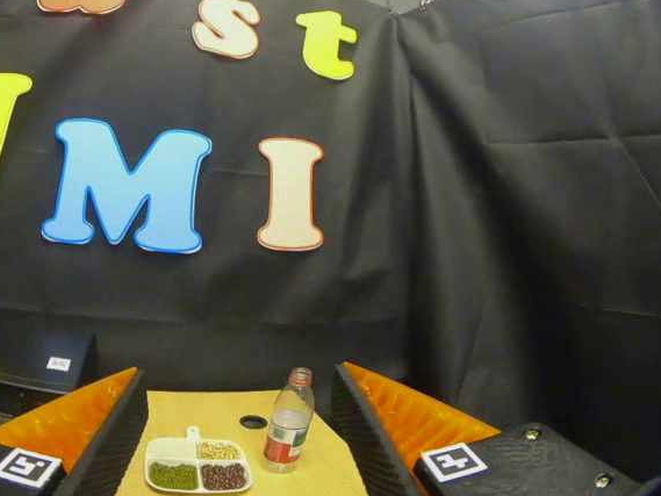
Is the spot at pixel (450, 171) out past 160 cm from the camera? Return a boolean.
False
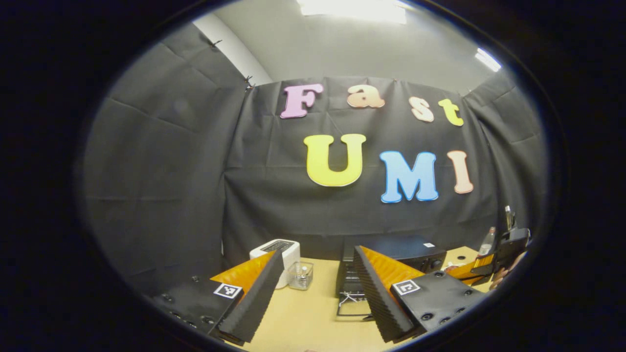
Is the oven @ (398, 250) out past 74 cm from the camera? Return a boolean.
False
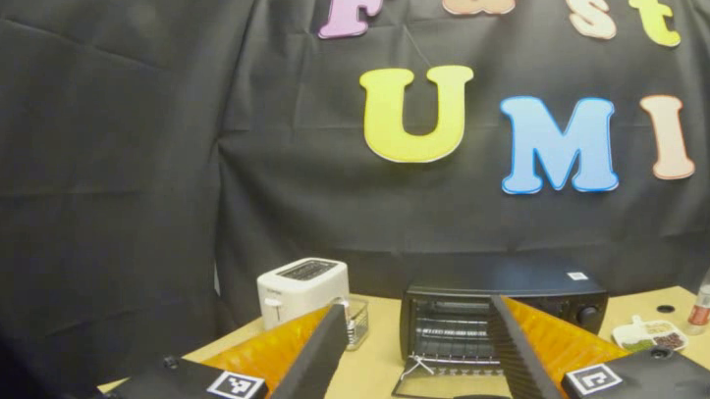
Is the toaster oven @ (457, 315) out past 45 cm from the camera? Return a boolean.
True
